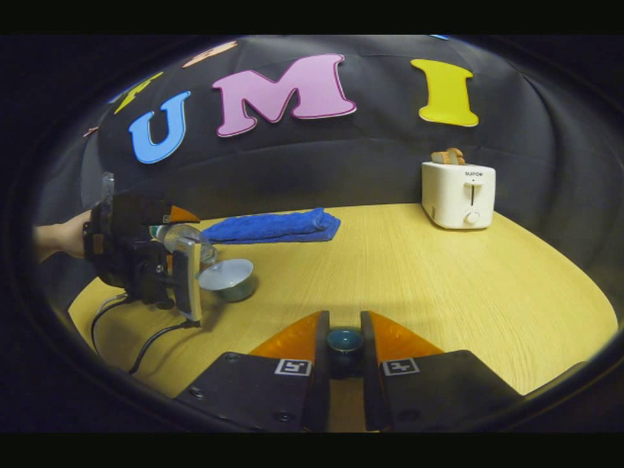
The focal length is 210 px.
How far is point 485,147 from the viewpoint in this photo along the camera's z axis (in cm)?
37.7

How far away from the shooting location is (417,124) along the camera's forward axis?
0.403m

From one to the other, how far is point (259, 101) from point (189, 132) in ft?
0.808

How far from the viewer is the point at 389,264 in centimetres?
30.5

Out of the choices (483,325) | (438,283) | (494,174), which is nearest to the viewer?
(483,325)

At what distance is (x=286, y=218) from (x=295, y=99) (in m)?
0.348

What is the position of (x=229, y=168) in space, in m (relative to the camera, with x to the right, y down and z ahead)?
(-0.247, -0.215, 0.553)

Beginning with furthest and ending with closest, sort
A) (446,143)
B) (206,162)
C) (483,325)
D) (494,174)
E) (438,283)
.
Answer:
(206,162) → (446,143) → (494,174) → (438,283) → (483,325)

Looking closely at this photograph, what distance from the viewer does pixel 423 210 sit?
1.621ft

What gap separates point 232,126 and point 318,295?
0.524 meters

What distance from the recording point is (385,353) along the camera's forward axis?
77 mm

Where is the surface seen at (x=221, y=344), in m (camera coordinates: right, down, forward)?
(-0.113, 0.145, 0.199)

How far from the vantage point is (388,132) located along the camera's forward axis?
43.5cm

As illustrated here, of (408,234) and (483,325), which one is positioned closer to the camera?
(483,325)

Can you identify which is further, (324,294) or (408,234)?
(408,234)

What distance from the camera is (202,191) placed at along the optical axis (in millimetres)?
612

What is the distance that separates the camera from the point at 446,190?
12.95 inches

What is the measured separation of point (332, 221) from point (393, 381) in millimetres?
443

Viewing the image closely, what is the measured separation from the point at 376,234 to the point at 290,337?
1.144ft

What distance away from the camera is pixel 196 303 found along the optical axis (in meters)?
0.179

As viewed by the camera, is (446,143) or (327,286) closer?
(327,286)

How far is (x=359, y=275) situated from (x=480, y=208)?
11.52 inches

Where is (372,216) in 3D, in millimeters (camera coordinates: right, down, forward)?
(153, -52, 508)
